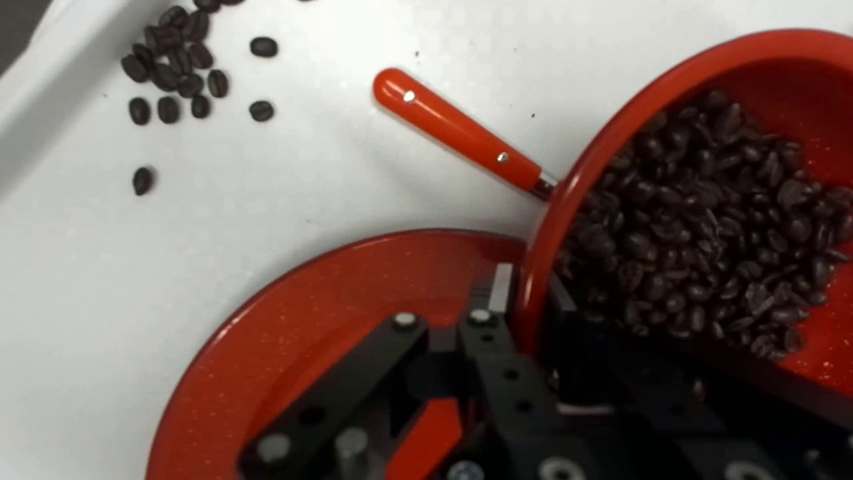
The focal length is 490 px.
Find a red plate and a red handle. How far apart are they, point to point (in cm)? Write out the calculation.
Red plate: pixel (410, 271), depth ~ 21.4 cm
Red handle: pixel (404, 95), depth ~ 21.0 cm
Gap in the image plane ~ 7.6 cm
Depth gap = 21.4 - 21.0 = 0.4 cm
Total distance = sqrt(gap in the image plane**2 + depth gap**2) = sqrt(7.6**2 + 0.4**2) = 7.6 cm
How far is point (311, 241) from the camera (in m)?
0.226
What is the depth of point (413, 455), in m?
0.247
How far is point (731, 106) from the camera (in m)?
0.172
